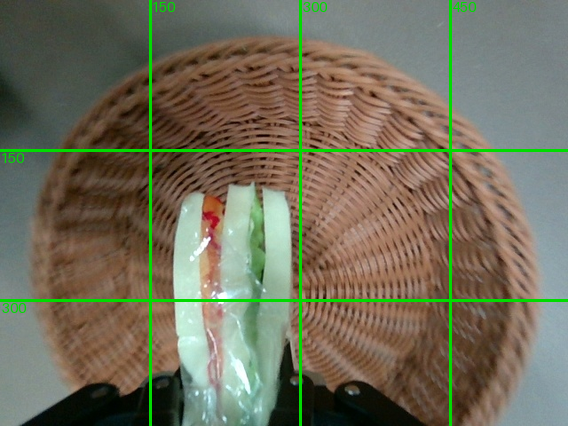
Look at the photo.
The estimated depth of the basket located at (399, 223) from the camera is 21 cm.
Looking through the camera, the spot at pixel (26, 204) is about 26 cm away.
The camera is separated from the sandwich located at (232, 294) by 12 cm.
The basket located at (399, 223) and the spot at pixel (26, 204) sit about 28 cm from each other.
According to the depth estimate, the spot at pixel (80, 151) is 19 cm from the camera.
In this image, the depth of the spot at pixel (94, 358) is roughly 24 cm.
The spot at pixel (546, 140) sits 21 cm from the camera.
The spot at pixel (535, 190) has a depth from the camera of 22 cm.
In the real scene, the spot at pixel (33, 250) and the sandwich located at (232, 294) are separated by 16 cm, point to point.
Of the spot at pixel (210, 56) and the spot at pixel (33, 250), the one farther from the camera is the spot at pixel (33, 250).
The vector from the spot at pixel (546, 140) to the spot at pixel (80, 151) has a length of 27 cm.
